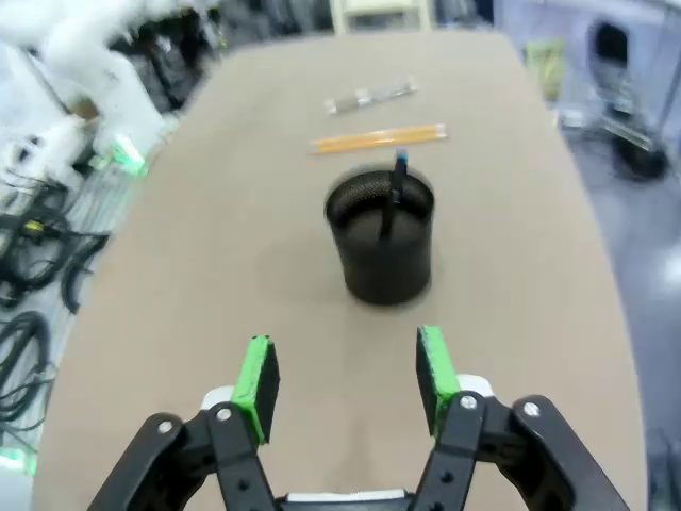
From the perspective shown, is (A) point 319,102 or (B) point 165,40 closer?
(A) point 319,102

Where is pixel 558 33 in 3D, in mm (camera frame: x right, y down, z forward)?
(1576, -1665, 2135)

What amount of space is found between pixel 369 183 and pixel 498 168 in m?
0.198

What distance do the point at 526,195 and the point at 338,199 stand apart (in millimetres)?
225

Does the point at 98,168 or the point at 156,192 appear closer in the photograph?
the point at 156,192

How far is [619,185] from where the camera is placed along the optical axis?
1.483 meters

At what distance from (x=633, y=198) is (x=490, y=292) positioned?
1684mm

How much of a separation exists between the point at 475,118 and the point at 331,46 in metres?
0.370

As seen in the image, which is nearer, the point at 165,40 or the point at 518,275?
the point at 518,275

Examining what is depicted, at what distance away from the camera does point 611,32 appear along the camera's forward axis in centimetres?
175.9

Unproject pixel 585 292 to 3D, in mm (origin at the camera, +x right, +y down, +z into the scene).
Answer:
(230, 28, 312)

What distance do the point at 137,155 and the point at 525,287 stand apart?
81.5 centimetres

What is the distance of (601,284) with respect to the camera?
313 mm

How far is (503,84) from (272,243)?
0.432 m

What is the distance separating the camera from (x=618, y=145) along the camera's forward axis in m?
1.588

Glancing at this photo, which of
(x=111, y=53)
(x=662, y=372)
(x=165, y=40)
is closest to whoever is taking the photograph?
(x=111, y=53)

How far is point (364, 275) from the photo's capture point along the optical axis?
0.308 meters

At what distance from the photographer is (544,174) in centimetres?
40.2

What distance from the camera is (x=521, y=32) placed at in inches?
86.71

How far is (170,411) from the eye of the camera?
31.3 centimetres

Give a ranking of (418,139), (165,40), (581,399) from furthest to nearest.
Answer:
(165,40) > (418,139) > (581,399)

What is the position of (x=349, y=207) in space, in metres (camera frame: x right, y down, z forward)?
(0.007, -0.045, 0.312)

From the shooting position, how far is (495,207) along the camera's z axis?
387mm
